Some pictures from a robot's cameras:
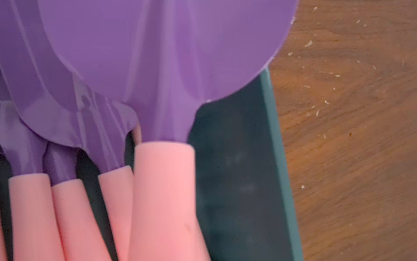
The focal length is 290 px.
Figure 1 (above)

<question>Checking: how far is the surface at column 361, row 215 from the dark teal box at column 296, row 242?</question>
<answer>Somewhere around 0.150 m.</answer>
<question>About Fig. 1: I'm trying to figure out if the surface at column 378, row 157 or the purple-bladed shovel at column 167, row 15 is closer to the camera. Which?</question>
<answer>The purple-bladed shovel at column 167, row 15 is closer.</answer>
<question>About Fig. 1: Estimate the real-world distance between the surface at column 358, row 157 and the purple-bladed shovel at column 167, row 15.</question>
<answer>Roughly 0.234 m.</answer>
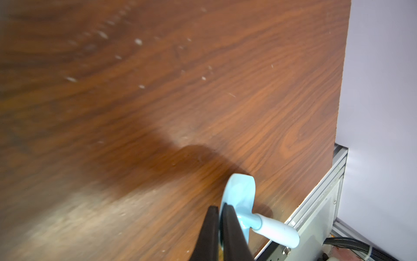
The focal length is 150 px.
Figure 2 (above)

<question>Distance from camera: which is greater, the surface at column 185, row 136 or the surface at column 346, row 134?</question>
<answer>The farther one is the surface at column 346, row 134.</answer>
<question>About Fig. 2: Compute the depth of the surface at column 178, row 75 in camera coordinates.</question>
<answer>It's about 0.091 m away.</answer>
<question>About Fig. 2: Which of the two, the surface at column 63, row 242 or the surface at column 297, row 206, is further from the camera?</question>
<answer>The surface at column 297, row 206, it's more distant.</answer>
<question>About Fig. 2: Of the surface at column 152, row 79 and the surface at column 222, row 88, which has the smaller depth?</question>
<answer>The surface at column 152, row 79 is nearer the lens.</answer>
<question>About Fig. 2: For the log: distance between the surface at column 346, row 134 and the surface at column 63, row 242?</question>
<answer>The distance is about 0.441 m.</answer>
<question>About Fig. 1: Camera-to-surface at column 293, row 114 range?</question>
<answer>About 0.237 m.</answer>
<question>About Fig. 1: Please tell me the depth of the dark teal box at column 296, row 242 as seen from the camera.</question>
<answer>0.140 m, roughly.</answer>
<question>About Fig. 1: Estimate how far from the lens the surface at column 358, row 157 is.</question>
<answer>The depth is 0.271 m.</answer>
